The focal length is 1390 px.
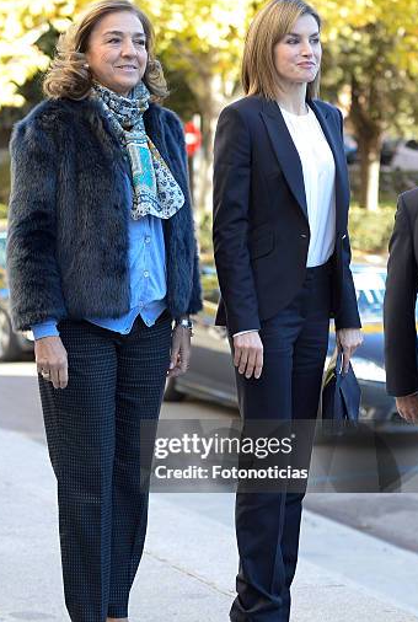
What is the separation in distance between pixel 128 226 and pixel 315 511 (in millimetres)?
4410

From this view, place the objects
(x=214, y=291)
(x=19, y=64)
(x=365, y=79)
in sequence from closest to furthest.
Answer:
(x=214, y=291) → (x=19, y=64) → (x=365, y=79)

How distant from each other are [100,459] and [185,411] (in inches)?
277

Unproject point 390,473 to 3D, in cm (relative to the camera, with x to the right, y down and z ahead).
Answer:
(123, 110, 939)

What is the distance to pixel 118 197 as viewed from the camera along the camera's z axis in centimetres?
398

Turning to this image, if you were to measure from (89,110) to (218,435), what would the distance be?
265cm

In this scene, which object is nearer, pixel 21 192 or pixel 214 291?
pixel 21 192

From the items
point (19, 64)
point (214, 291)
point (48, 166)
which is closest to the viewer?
point (48, 166)

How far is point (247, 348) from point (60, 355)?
22.4 inches

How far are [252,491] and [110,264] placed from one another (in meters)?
0.87

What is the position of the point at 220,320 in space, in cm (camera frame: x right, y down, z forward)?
(4, 3, 437)

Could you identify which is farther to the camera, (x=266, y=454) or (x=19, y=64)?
(x=19, y=64)

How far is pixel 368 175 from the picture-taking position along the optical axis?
113ft

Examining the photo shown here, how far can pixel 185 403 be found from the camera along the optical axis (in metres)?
11.5

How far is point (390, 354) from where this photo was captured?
409 centimetres

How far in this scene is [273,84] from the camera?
426cm

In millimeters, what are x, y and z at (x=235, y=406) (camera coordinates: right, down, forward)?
(206, 744, 10805)

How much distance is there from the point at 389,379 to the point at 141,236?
2.77 feet

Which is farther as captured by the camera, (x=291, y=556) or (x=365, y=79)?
(x=365, y=79)

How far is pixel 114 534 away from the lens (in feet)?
13.9

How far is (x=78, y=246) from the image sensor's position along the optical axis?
394 centimetres

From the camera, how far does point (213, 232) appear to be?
4.21 meters

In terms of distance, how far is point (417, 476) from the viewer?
8.96 metres
